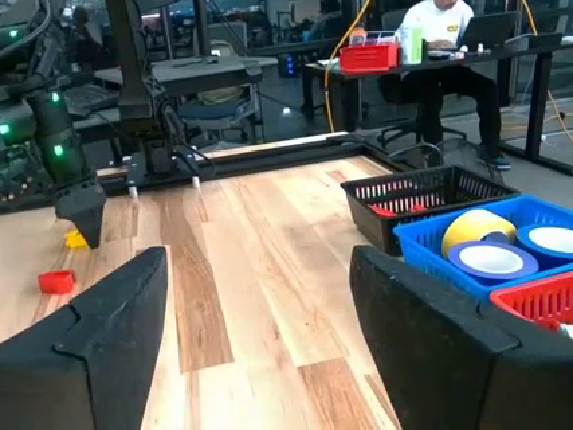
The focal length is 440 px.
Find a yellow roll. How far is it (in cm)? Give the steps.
Position in the image: (479, 223)
Edges: (443, 236), (509, 221)
Span in the image = √((509 - 443)² + (236 - 221)²) = 68 px
Actual span ≈ 5.6 cm
Distance = focal length × actual span / span in the image = 440 × 5.6 / 68 = 36.2 cm
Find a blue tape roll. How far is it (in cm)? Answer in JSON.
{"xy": [498, 262], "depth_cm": 33.5}
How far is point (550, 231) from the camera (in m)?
0.369
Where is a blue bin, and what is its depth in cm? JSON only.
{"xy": [525, 210], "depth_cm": 41.7}
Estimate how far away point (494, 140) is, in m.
2.682
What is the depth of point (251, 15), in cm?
353.9
